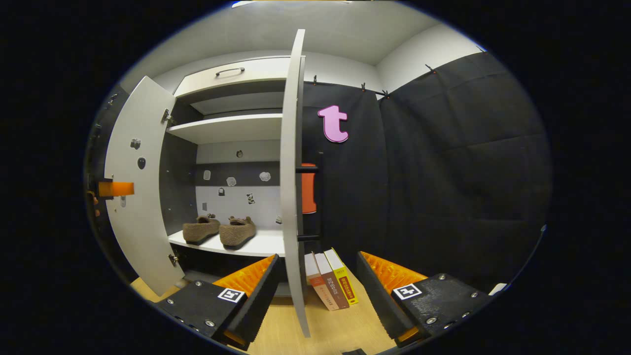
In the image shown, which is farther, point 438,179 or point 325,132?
point 325,132

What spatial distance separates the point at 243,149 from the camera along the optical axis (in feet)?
2.269

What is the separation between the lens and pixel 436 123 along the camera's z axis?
0.624 metres

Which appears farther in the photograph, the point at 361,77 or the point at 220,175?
the point at 361,77

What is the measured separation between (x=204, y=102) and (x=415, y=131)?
3.750 ft

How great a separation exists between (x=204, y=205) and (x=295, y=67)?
0.789m

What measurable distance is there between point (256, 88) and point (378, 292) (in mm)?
713

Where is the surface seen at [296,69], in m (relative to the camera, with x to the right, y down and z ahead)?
(-0.030, -0.185, 0.173)

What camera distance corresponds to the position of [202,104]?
52.2 cm

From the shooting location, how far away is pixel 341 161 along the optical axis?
86.4cm

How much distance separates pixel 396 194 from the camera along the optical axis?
0.862 m

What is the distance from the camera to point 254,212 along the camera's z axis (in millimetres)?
696

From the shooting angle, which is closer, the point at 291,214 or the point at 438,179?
the point at 291,214

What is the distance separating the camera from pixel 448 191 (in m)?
0.568

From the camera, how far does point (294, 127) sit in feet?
0.545

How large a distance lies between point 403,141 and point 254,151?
85.0 cm

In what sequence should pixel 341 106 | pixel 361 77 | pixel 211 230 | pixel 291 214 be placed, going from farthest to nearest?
pixel 361 77 → pixel 341 106 → pixel 211 230 → pixel 291 214

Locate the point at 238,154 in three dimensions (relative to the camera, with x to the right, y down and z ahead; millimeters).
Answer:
(-376, -147, 687)

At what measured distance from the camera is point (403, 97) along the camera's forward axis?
821 millimetres

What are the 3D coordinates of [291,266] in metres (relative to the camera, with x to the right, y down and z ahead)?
(-0.031, 0.115, 0.162)

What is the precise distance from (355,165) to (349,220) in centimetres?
34.7

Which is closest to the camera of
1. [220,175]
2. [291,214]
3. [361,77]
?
[291,214]

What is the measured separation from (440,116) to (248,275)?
100.8 cm
